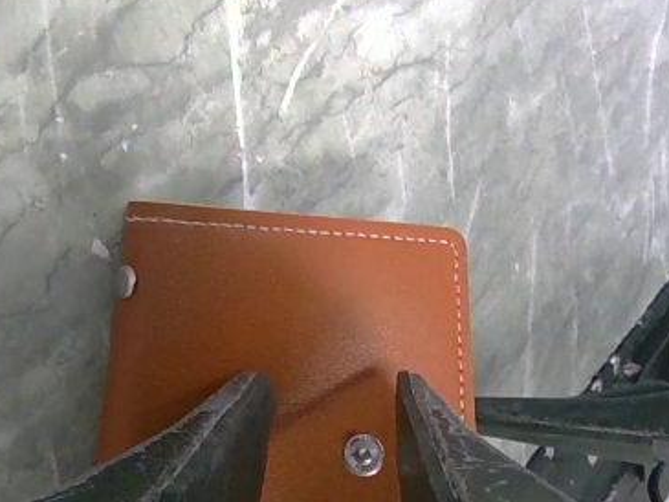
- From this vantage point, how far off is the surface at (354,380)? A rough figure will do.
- roughly 15 centimetres
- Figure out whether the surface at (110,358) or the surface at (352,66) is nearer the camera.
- the surface at (110,358)
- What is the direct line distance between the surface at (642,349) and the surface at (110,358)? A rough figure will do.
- roughly 27 centimetres
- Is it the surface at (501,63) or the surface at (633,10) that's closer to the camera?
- the surface at (501,63)
